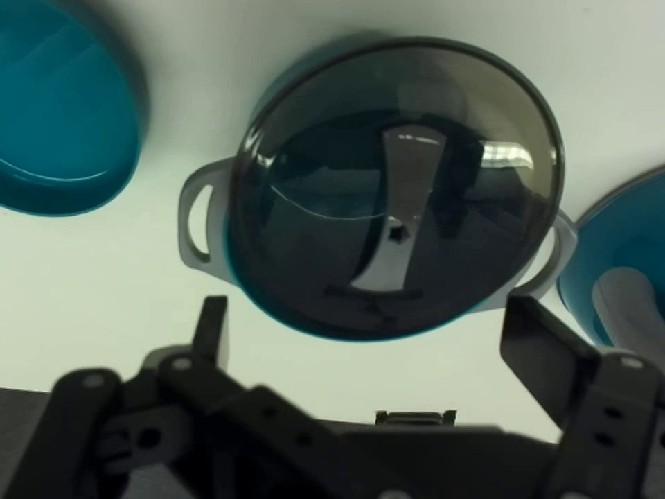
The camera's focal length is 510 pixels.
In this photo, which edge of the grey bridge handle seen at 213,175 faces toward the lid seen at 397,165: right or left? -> Right.
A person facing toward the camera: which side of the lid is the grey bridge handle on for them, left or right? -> Right.
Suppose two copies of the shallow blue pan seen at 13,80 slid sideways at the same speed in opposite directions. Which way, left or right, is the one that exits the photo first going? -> Left.
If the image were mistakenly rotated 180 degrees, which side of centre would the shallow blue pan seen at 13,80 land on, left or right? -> Right.
